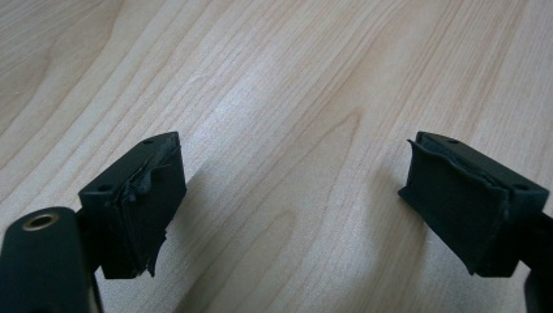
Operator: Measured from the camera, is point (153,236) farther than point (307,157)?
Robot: no
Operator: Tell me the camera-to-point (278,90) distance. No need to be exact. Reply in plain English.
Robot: The camera is 0.12 m from point (278,90).
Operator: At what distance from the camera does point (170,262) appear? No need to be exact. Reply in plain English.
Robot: Close to 0.09 m.
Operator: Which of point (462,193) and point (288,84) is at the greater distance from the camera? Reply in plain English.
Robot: I think point (288,84).
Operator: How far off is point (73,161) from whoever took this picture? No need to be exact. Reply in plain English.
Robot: Around 0.10 m.
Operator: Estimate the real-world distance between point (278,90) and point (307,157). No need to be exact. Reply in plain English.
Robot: roughly 0.03 m
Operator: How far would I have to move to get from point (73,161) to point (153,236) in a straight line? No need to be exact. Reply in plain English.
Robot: 0.06 m or so.
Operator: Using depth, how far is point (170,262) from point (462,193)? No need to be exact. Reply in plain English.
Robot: About 0.08 m, straight-line.
